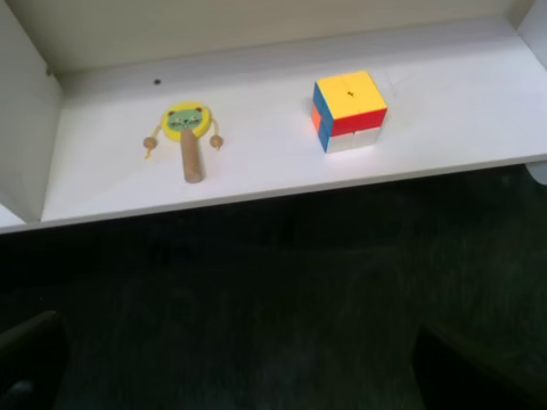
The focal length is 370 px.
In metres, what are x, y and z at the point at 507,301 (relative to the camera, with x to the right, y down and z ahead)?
(0.234, 0.097, 0.390)

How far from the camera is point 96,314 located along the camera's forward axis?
1.239 feet

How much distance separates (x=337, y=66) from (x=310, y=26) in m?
0.059

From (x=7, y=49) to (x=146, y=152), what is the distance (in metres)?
0.150

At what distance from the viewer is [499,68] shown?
42.6 centimetres

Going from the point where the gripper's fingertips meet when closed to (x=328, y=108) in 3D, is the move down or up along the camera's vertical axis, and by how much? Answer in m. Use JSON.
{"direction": "up", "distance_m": 0.116}

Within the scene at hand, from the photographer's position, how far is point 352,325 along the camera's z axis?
0.376m

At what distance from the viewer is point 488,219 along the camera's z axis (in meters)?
0.435

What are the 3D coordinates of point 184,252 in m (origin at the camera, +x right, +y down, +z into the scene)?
(-0.101, 0.053, 0.412)

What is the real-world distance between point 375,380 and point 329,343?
0.051 metres

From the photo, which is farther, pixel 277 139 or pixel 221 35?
pixel 221 35

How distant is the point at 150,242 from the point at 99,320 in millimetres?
99

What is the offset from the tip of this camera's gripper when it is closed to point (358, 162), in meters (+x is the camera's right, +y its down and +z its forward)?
(0.088, -0.072, 0.266)

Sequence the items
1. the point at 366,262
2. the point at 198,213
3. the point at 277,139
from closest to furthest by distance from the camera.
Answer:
the point at 277,139
the point at 366,262
the point at 198,213

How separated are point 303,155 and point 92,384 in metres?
0.303

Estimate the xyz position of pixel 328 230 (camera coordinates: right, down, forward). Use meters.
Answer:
(0.061, 0.029, 0.426)

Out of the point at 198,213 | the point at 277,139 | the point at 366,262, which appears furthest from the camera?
the point at 198,213

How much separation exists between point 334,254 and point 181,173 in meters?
0.185

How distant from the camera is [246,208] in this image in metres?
0.438

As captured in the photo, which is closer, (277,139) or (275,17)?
(277,139)

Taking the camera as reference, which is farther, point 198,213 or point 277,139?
point 198,213

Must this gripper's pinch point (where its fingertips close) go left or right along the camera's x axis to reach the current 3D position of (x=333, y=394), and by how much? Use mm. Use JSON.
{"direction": "right", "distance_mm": 62}

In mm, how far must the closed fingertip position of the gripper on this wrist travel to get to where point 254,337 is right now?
287

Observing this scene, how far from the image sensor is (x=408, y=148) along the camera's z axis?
0.371 m

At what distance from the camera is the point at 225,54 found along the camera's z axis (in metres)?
0.443

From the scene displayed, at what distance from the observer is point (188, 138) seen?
0.368m

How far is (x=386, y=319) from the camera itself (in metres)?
0.379
